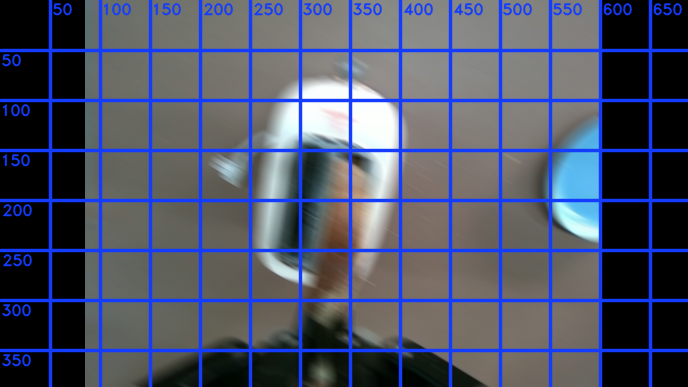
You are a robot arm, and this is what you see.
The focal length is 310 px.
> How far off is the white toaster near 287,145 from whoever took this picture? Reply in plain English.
The camera is 30 cm from the white toaster near 287,145.
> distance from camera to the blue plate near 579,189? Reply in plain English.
Its depth is about 47 cm.
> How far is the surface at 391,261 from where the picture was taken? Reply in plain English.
Around 53 cm.
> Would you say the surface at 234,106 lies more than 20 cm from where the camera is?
yes
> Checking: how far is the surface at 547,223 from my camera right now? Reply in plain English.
Roughly 50 cm from the viewpoint.
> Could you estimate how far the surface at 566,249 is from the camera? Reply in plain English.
I'd estimate 52 cm.
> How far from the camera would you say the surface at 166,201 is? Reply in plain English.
That's 50 cm.
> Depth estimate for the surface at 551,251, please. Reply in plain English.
About 52 cm.
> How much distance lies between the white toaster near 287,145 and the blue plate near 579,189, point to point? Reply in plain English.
approx 45 cm
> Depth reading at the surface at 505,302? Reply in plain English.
I'd estimate 55 cm.
